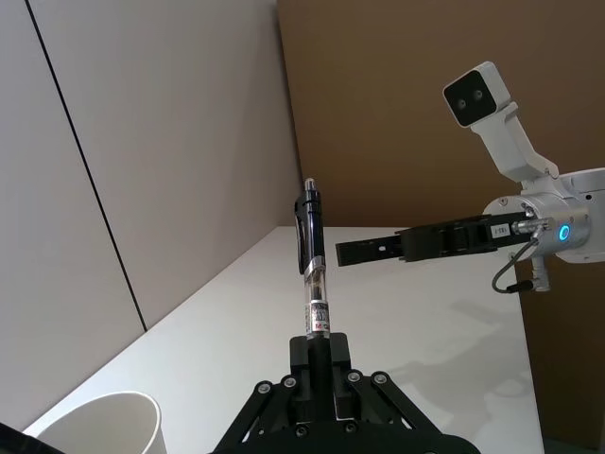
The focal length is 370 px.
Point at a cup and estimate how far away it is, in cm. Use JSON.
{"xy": [118, 423], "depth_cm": 28.4}
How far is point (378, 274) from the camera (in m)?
0.671
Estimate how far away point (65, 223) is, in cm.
46.8
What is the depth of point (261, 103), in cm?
85.9
